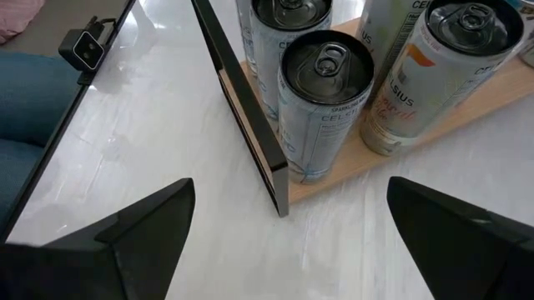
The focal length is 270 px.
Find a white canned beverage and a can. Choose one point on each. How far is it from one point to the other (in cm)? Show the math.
White canned beverage: pixel (284, 19), depth ≈ 17.6 cm
Can: pixel (464, 38), depth ≈ 16.2 cm
Gap across the image ≈ 10.9 cm
Depth gap = 17.6 − 16.2 = 1.4 cm
Straight-line distance = √(gap across the image² + depth gap²) = √(10.9² + 1.4²) = 11.0 cm
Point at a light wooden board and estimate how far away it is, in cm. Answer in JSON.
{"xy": [511, 84], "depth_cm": 32.1}
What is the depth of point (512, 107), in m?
0.357
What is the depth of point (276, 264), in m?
0.300
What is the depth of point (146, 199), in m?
0.083
